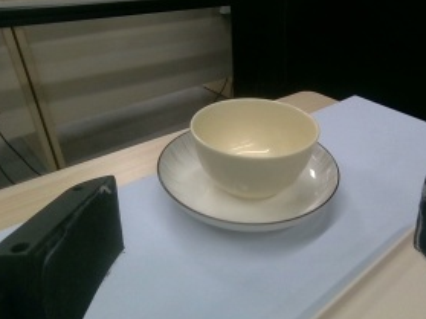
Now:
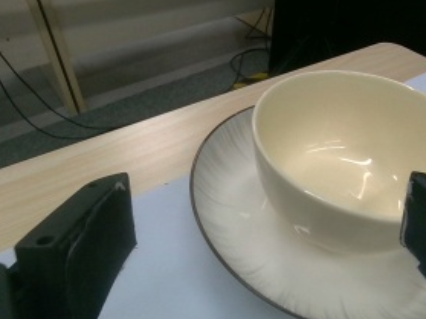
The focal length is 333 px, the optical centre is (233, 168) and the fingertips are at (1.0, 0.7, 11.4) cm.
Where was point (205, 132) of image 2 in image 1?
[166, 142]
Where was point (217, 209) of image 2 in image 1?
[176, 185]
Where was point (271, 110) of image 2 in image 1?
[203, 121]
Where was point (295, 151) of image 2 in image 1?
[224, 147]
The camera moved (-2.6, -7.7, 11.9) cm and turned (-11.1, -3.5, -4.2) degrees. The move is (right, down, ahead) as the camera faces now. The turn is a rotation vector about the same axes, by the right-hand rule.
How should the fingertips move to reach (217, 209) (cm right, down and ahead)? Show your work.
Match in image 1: (176, 185)
Lens distortion: small
Corrected for the turn = (176, 185) rotated by (11.1, 3.5, 4.2) degrees = (198, 117)
Parallax in y = 117 - 209 = -92 px
Pixels from centre = 117 - 168 = -51 px
Depth = (focal length × move down - pixels from centre × move ahead) / parallax = (333 × (-7.7) - (-51) × 11.9) / (-92) = (-2564.1 - (-606.9)) / (-92) = -1957.2 / (-92) = 21.3 cm
Right of the camera = (x - centre x) × depth / focal length = (217 - 233) × 21.3 / 333 = -1.0 cm
Down from the camera = (y - centre y) × depth / focal length = (209 - 168) × 21.3 / 333 = 2.6 cm
Offset = (right, down, depth) - fingertips = (-1.0, 2.6, 21.3) - (1.0, 0.7, 11.4) = (-2.0, 1.9, 9.9) cm
Between the fingers? no
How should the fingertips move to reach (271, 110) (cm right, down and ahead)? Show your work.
Match in image 1: (203, 121)
Lens distortion: small
Corrected for the turn = (203, 121) rotated by (11.1, 3.5, 4.2) degrees = (229, 51)
Parallax in y = 51 - 110 = -59 px
Pixels from centre = 51 - 168 = -117 px
Depth = (focal length × move down - pixels from centre × move ahead) / parallax = (333 × (-7.7) - (-117) × 11.9) / (-59) = (-2564.1 - (-1392.3)) / (-59) = -1171.8 / (-59) = 19.9 cm
Right of the camera = (x - centre x) × depth / focal length = (271 - 233) × 19.9 / 333 = 2.3 cm
Down from the camera = (y - centre y) × depth / focal length = (110 - 168) × 19.9 / 333 = -3.5 cm
Offset = (right, down, depth) - fingertips = (2.3, -3.5, 19.9) - (1.0, 0.7, 11.4) = (1.3, -4.2, 8.5) cm
Between the fingers? no
